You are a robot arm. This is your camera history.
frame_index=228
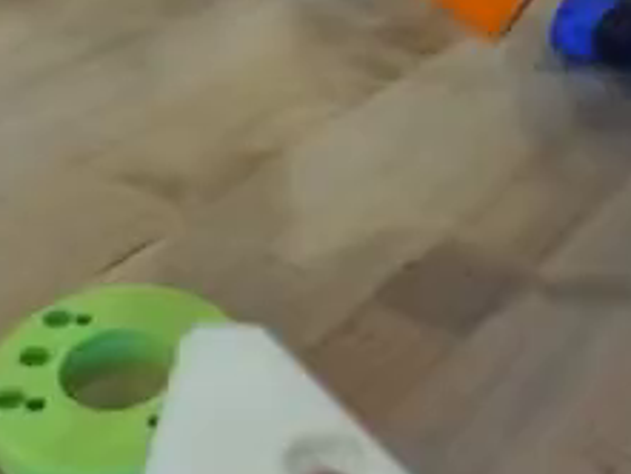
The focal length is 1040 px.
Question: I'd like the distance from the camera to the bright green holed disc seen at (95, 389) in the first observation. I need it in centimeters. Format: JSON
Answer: {"answer_cm": 37.7}

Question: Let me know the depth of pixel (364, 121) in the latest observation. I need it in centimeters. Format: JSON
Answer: {"answer_cm": 51.7}

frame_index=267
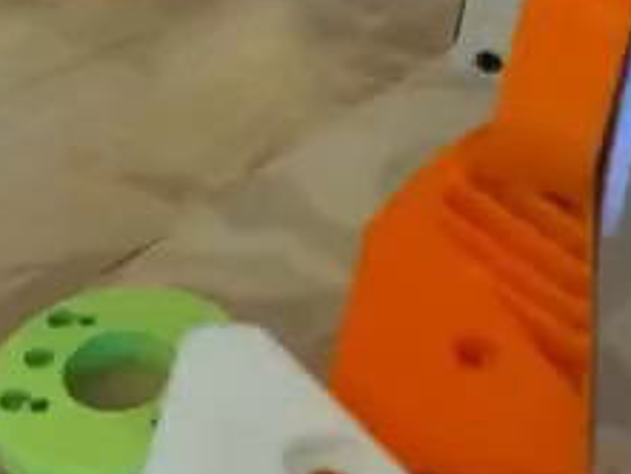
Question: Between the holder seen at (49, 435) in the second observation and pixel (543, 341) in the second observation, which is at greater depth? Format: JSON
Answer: {"answer": "holder seen at (49, 435) in the second observation"}

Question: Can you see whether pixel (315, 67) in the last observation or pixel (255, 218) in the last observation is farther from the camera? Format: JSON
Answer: {"answer": "pixel (315, 67) in the last observation"}

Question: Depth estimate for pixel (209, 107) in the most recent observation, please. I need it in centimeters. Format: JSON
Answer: {"answer_cm": 52.8}

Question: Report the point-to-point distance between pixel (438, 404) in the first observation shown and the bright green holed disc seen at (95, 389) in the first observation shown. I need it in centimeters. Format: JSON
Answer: {"answer_cm": 12.0}

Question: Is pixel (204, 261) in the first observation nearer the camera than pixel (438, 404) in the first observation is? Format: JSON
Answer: {"answer": false}

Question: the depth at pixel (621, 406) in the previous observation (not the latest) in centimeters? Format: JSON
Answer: {"answer_cm": 37.2}

